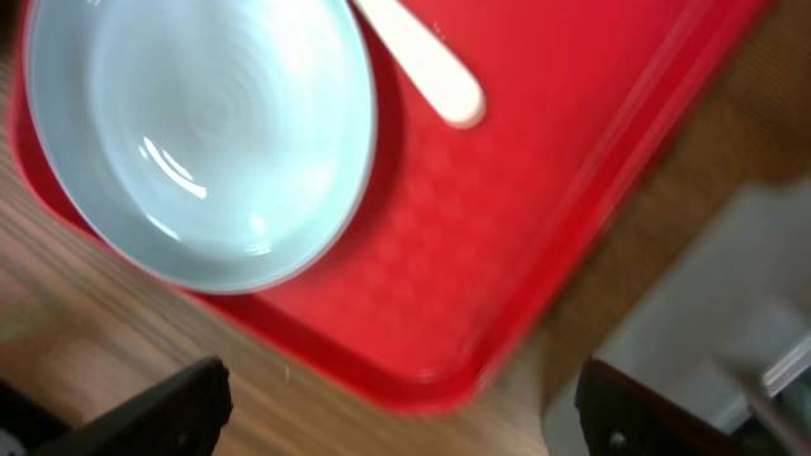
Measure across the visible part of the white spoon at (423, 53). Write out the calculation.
Actual span: about 2.0 cm
Opposite edges: (405, 69), (440, 40)
Apparent span = sqrt((440 - 405)^2 + (69 - 40)^2) = 45 px
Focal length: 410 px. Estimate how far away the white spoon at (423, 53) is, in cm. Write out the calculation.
Depth = focal length * actual span / apparent span = 410 * 2.0 / 45 = 18.2 cm
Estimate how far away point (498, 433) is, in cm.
23.7
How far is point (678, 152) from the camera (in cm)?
18.4
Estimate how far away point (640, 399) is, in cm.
7.2
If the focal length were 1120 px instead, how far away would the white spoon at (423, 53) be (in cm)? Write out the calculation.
Depth = focal length * actual span / apparent span = 1120 * 2.0 / 45 = 49.8 cm
